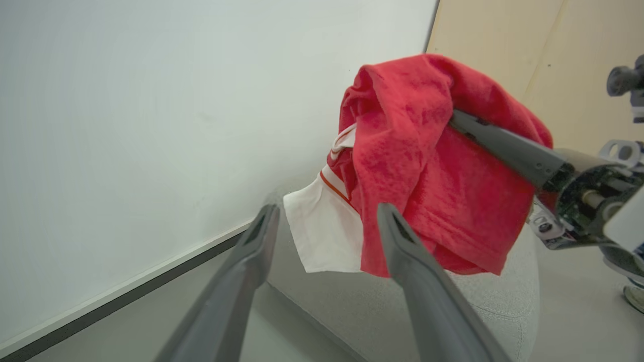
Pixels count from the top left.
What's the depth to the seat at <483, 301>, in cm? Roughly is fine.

Around 35 cm.

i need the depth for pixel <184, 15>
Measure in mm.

The depth is 458 mm.

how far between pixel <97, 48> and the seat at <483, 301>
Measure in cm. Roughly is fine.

That's roughly 73 cm.

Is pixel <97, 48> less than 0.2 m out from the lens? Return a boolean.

false

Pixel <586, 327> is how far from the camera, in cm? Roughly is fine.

Somewhere near 73 cm.

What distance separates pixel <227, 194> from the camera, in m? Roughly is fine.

That's 0.72 m.

